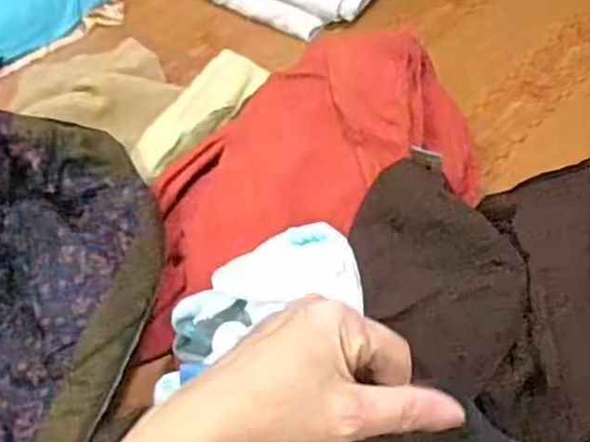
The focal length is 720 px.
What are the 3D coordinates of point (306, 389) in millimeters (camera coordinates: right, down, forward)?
(5, 74, 312)

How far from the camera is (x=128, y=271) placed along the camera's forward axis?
2.790 feet

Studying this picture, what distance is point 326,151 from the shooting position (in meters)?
0.94

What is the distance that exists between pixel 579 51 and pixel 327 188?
1.985 feet

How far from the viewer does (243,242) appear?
36.32 inches

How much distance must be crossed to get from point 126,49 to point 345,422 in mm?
1105

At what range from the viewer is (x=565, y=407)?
718mm

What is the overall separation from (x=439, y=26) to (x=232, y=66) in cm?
40.0

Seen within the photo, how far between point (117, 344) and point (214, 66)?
542 millimetres

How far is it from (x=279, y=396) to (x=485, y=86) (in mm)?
1027

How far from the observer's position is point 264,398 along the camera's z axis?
0.31 metres

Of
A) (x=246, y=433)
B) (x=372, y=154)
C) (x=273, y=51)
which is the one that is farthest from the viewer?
(x=273, y=51)

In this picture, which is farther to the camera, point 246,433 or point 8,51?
point 8,51

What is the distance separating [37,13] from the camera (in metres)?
1.47

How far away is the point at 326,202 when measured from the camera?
906 mm

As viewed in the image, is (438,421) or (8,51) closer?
(438,421)

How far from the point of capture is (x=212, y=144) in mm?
1019

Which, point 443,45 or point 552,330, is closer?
point 552,330

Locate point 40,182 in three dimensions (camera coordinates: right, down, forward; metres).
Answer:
(-0.330, -0.048, 0.986)

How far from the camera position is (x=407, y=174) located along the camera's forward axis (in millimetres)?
847

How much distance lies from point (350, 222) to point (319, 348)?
0.56 meters

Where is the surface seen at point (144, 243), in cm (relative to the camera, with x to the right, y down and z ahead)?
(-17.8, 2.9, 88.5)

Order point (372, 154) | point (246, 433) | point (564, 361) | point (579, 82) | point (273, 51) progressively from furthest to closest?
point (273, 51) → point (579, 82) → point (372, 154) → point (564, 361) → point (246, 433)
